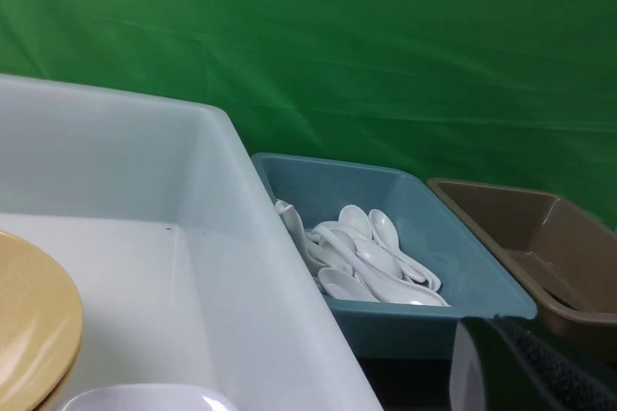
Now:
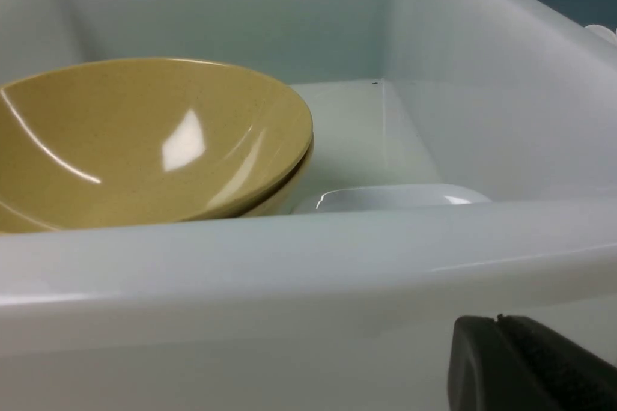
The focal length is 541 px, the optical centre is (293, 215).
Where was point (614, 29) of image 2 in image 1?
[368, 211]
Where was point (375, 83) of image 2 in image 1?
[169, 228]
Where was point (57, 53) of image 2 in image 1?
out of view
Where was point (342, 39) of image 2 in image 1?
[140, 188]
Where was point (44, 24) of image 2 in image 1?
out of view
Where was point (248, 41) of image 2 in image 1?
[42, 177]
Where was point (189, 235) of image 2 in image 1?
out of view
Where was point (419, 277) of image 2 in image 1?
out of view
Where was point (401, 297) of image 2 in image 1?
out of view
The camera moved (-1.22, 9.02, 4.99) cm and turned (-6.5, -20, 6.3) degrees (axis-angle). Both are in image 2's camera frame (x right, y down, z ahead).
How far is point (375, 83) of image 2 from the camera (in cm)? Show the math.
Match in image 1: (169, 228)
Lens distortion: small
Without the rotation = (169, 228) rotated by (6.5, 20, -6.3) degrees = (359, 169)
Disparity in y = 169 − 83 = 86 px
Pixels from centre = 169 − 215 = -46 px
Depth = (focal length × move down − pixels from centre × move ahead) / disparity = (541 × 9.02 − (-46) × 4.99) / 86 = (4879.82 − (-229.54)) / 86 = 5109.36 / 86 = 59.4 cm
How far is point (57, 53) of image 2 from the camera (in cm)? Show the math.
Match in image 1: out of view, so can't triangulate
Estimated depth ≈ 49.4 cm
